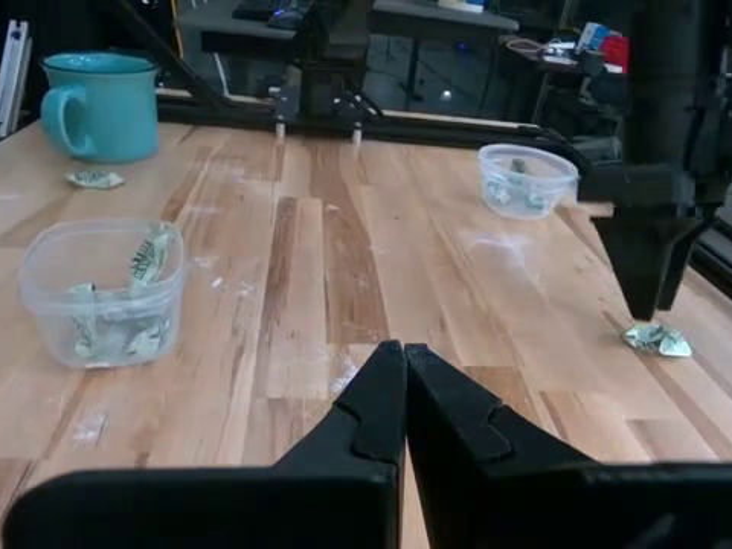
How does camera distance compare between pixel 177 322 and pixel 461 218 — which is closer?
pixel 177 322

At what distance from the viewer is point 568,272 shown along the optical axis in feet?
1.474

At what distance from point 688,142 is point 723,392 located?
0.553 feet

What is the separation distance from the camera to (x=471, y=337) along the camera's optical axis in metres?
0.349

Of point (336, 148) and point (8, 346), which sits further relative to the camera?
point (336, 148)

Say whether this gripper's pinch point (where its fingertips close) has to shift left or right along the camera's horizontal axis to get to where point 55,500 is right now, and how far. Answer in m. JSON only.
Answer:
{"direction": "left", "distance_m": 0.032}

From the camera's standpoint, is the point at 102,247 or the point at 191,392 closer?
the point at 191,392

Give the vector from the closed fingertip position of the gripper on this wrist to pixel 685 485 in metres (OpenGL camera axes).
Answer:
(0.013, 0.004, 0.074)

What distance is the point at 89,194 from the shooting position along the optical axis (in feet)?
1.537

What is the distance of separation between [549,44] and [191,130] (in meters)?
2.522

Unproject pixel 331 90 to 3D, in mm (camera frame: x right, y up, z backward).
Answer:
(-48, 255, -685)

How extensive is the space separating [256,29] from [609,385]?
1.149 m

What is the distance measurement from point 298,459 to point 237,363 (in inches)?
9.95

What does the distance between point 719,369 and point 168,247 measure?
387 mm

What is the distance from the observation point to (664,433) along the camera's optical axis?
0.290 metres

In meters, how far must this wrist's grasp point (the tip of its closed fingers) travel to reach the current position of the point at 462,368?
0.222

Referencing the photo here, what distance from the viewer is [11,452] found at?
23.0 centimetres

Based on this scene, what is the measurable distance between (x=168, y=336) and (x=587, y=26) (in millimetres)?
2905

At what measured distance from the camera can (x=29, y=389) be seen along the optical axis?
0.862 ft

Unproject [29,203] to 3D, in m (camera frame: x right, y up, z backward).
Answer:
(-0.303, 0.064, -0.439)

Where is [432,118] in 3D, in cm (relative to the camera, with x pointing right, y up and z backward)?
(11.3, 26.6, -84.4)

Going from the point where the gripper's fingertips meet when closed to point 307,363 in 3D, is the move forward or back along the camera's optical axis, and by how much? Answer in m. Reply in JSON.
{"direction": "forward", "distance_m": 0.197}

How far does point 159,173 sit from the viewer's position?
20.89 inches

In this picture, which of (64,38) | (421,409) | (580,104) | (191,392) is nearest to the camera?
(421,409)

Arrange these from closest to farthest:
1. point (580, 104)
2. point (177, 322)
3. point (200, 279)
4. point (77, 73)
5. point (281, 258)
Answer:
1. point (177, 322)
2. point (200, 279)
3. point (281, 258)
4. point (77, 73)
5. point (580, 104)

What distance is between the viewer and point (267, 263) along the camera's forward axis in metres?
0.401

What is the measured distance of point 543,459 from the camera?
58mm
